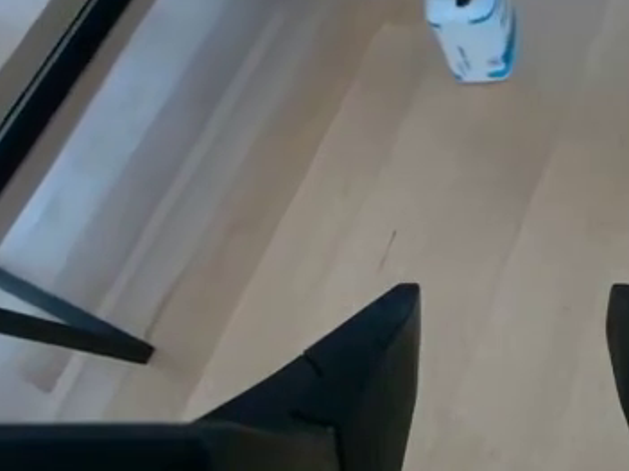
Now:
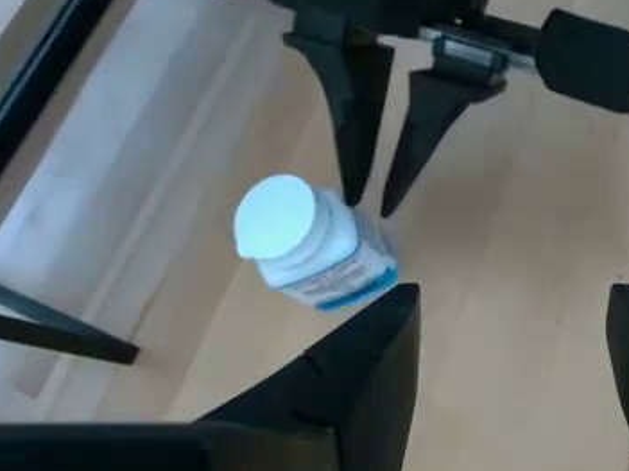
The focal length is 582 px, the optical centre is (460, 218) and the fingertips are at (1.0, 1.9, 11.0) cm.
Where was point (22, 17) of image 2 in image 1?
[51, 9]
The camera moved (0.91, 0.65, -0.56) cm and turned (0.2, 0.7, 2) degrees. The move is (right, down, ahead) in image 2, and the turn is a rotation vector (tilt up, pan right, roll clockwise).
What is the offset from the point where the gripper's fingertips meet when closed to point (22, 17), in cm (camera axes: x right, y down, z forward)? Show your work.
Match in image 1: (51, 9)
Lens distortion: small
Without the rotation = (51, 9) rotated by (-0.2, -0.7, -2) degrees = (34, 24)
Parallax in x = 34 - 22 = 12 px
Pixels from centre = 34 - 460 = -426 px
Depth = (focal length · move right - pixels from centre · move ahead) / parallax = (582 · 0.91 - (-426) · (-0.56)) / 12 = (529.62 - 238.56) / 12 = 291.06 / 12 = 24.3 cm
Right of the camera ≈ -18.6 cm
Down from the camera ≈ -8.5 cm
Offset = (right, down, depth) - fingertips = (-18.6, -8.5, 24.3) - (1.0, 1.9, 11.0) = (-19.6, -10.4, 13.3) cm
If I closed now, would that point be between the fingertips? no
